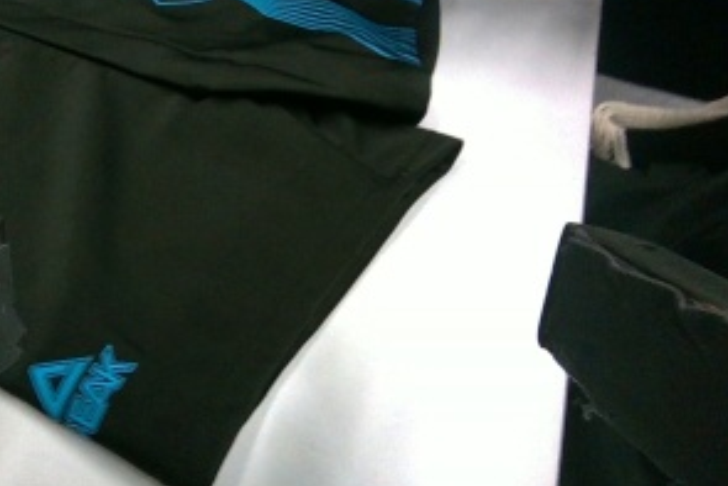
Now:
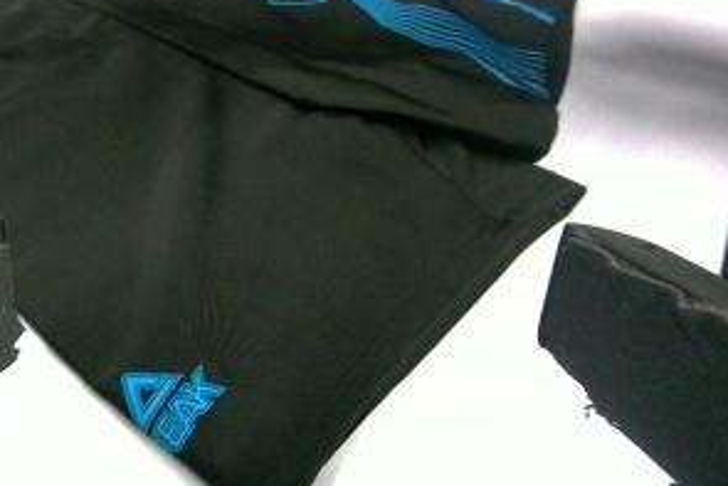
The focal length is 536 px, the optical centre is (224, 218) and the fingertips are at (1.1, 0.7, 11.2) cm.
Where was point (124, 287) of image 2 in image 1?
[28, 282]
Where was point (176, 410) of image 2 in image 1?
[88, 392]
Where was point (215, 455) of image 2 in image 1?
[131, 428]
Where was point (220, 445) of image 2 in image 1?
[136, 418]
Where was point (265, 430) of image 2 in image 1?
[179, 397]
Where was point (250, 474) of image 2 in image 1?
[168, 441]
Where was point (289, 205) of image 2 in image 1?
[189, 187]
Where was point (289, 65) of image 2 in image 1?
[178, 57]
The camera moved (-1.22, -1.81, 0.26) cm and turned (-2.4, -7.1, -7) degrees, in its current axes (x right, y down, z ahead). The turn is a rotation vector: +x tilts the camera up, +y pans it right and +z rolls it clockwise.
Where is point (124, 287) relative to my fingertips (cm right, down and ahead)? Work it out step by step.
Match in image 1: (28, 282)
Lens distortion: small
Without the rotation = (28, 282) rotated by (2.4, 7.1, 7) degrees = (96, 238)
Parallax in y = 238 − 287 = -49 px
Pixels from centre = 238 − 218 = 20 px
Depth = (focal length × move down − pixels from centre × move ahead) / parallax = (536 × (-1.81) − 20 × 0.26) / (-49) = (-970.16 − 5.2) / (-49) = -975.36 / (-49) = 19.9 cm
Right of the camera = (x − centre x) × depth / focal length = (124 − 224) × 19.9 / 536 = -3.7 cm
Down from the camera = (y − centre y) × depth / focal length = (287 − 218) × 19.9 / 536 = 2.6 cm
From the fingertips = (right, down, depth) − fingertips = (-3.7, 2.6, 19.9) − (1.1, 0.7, 11.2) = (-4.8, 1.9, 8.7) cm
Would closing now pinch that exact spot? no
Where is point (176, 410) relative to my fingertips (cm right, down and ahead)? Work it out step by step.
Match in image 1: (88, 392)
Lens distortion: small
Without the rotation = (88, 392) rotated by (2.4, 7.1, 7) degrees = (140, 350)
Parallax in y = 350 − 410 = -60 px
Pixels from centre = 350 − 218 = 132 px
Depth = (focal length × move down − pixels from centre × move ahead) / parallax = (536 × (-1.81) − 132 × 0.26) / (-60) = (-970.16 − 34.32) / (-60) = -1004.48 / (-60) = 16.7 cm
Right of the camera = (x − centre x) × depth / focal length = (176 − 224) × 16.7 / 536 = -1.5 cm
Down from the camera = (y − centre y) × depth / focal length = (410 − 218) × 16.7 / 536 = 6.0 cm
From the fingertips = (right, down, depth) − fingertips = (-1.5, 6.0, 16.7) − (1.1, 0.7, 11.2) = (-2.6, 5.3, 5.5) cm
Would closing now pinch that exact spot? no
